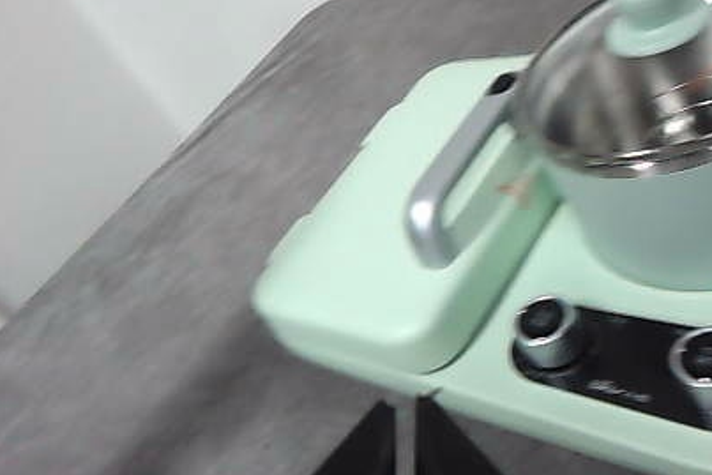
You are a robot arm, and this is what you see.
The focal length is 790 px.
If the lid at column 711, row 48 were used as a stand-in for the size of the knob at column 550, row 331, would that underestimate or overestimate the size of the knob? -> Overestimate
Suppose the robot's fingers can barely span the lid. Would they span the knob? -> Yes
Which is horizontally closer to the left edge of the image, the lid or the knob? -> The knob
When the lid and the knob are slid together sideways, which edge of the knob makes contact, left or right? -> Right
